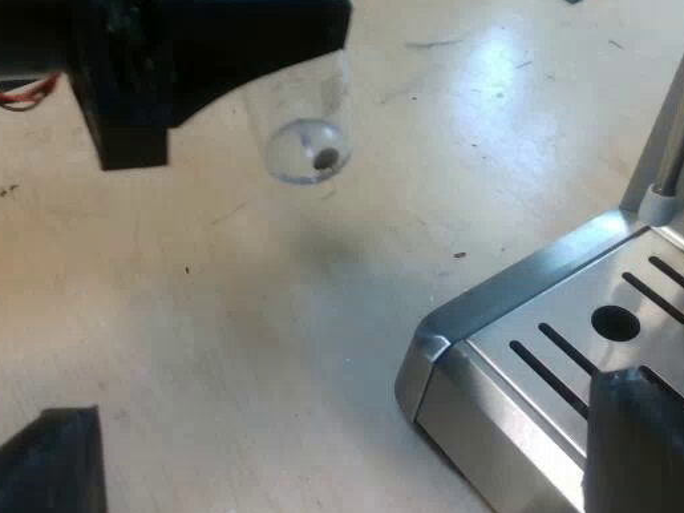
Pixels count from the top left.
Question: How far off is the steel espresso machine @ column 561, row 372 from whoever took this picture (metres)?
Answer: The camera is 0.315 m from the steel espresso machine @ column 561, row 372.

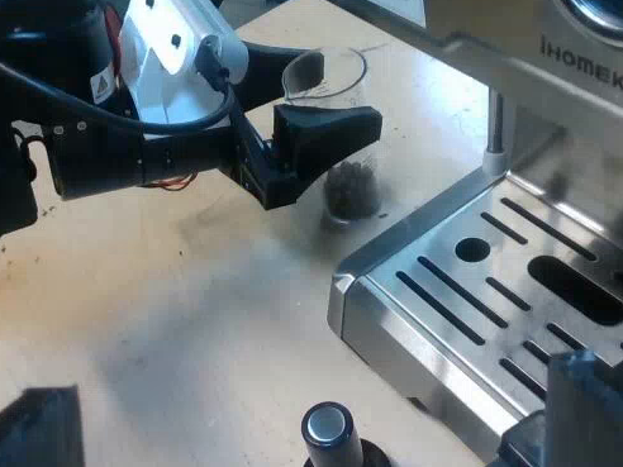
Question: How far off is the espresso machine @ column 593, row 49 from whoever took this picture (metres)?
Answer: The camera is 0.212 m from the espresso machine @ column 593, row 49.

